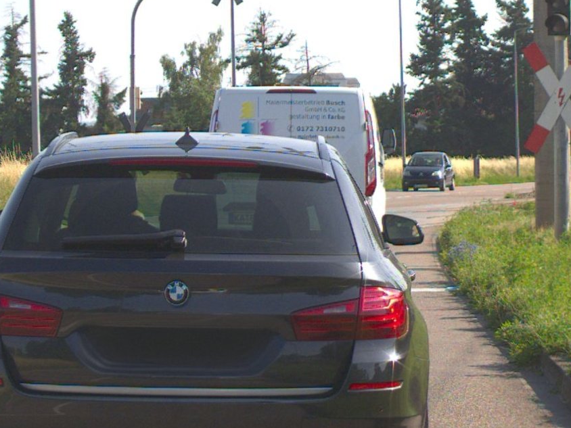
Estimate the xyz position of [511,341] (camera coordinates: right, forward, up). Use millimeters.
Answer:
(1563, 16054, -875)

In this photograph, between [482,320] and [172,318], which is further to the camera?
[482,320]

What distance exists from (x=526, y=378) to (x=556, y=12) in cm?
1583

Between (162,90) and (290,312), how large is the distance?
48.6 meters

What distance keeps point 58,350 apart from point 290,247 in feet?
2.83

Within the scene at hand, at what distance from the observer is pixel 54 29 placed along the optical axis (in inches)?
1793

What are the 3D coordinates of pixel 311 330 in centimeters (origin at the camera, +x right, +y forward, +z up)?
(9, 790, -40)

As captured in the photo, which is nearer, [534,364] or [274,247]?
[274,247]

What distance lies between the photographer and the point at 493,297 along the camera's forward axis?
19.4 m

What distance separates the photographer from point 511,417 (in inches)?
480

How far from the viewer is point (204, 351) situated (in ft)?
25.9

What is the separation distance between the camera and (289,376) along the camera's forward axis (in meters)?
7.87

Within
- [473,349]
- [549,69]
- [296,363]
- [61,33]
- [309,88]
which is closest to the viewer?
[296,363]

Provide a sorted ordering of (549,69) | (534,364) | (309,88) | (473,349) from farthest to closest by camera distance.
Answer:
(549,69), (309,88), (473,349), (534,364)

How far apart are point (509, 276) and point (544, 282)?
175 centimetres

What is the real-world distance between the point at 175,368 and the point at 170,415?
0.67 ft

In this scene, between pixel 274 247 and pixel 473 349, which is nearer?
pixel 274 247

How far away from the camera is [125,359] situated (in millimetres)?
7955

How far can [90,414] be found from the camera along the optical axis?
25.8ft

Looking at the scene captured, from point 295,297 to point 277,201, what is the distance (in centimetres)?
35

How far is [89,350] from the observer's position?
7836 millimetres

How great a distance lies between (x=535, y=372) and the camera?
14.3 metres

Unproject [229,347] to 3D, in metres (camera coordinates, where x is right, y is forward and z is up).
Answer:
(-0.19, 7.90, -0.45)
